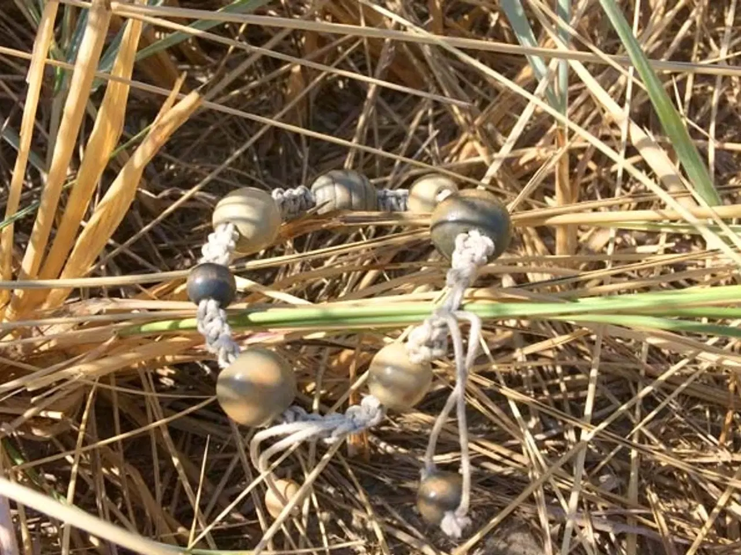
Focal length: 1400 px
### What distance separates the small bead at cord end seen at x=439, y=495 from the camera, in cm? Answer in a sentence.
The scene depth at the small bead at cord end seen at x=439, y=495 is 29.4 centimetres.

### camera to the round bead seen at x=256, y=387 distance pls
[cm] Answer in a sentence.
In this image, the depth of the round bead seen at x=256, y=387 is roughly 31.4 centimetres.

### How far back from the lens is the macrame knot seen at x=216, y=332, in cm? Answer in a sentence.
Along the camera's viewing axis, the macrame knot seen at x=216, y=332 is 31.8 centimetres out.

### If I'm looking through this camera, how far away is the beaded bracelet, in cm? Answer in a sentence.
Relative to the camera, the beaded bracelet sits at a depth of 31.4 centimetres.

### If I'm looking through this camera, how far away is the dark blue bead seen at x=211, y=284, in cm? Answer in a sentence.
Relative to the camera, the dark blue bead seen at x=211, y=284 sits at a depth of 32.3 centimetres.

